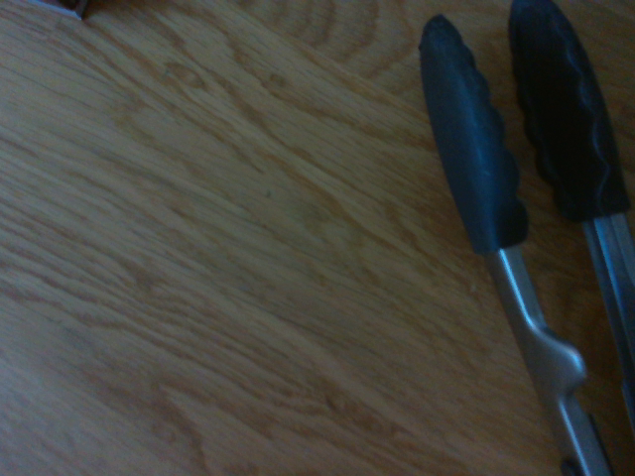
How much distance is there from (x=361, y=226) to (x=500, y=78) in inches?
3.06

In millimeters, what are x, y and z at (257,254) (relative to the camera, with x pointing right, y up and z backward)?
(-23, -8, -221)

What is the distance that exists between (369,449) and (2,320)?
0.454 feet

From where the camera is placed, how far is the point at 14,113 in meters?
0.227

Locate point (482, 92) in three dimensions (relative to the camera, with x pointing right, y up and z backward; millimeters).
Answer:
(52, 44, -192)

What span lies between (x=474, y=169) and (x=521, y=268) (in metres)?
0.034

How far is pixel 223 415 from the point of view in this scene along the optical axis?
214 mm

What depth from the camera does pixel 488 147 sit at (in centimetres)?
18.9

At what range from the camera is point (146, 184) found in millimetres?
224

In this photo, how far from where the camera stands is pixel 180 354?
0.216m

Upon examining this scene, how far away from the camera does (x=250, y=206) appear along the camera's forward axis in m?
0.224

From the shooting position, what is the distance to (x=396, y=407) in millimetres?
214

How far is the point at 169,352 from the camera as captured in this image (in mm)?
216

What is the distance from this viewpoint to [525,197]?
225 millimetres

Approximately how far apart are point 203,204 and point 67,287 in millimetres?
57

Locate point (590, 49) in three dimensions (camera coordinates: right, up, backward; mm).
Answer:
(104, 70, -232)

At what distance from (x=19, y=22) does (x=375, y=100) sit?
0.455ft

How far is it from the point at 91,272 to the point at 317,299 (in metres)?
0.083
